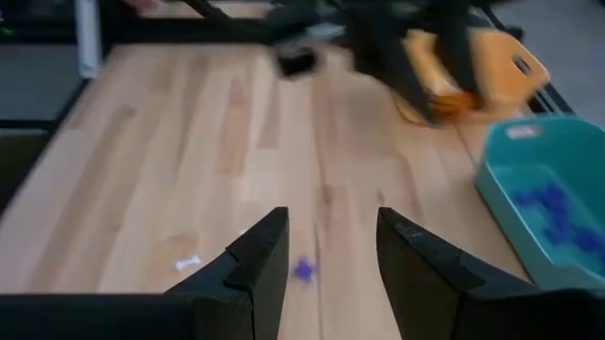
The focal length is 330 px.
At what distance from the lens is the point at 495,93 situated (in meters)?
0.54

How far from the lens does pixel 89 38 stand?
56.3cm

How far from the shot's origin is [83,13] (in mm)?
557

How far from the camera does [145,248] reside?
36.0cm

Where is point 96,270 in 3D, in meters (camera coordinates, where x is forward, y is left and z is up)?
(0.343, 0.214, -0.105)

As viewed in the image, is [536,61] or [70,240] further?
[536,61]

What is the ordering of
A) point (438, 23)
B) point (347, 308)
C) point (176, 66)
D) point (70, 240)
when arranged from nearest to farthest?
1. point (438, 23)
2. point (347, 308)
3. point (70, 240)
4. point (176, 66)

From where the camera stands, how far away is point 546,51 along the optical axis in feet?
7.15

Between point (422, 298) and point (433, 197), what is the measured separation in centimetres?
36.0

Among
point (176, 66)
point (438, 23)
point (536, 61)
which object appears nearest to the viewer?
point (438, 23)

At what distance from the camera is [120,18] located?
2.033 ft

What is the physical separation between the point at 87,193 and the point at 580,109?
2315 millimetres

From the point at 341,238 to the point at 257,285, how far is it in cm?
31.8

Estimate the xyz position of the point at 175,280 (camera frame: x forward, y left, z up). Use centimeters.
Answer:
(33.7, 12.9, -11.3)

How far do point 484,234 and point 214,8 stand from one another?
56.8 cm

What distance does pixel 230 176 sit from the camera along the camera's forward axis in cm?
42.6

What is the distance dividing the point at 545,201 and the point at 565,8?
10.322 ft

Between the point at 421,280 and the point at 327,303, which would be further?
the point at 327,303

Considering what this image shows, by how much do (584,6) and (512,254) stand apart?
335.1cm

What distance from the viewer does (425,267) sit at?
72 millimetres

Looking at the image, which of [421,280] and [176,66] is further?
[176,66]

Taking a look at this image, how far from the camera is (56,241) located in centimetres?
36.3

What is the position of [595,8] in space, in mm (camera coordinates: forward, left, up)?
(2574, -2347, 1293)
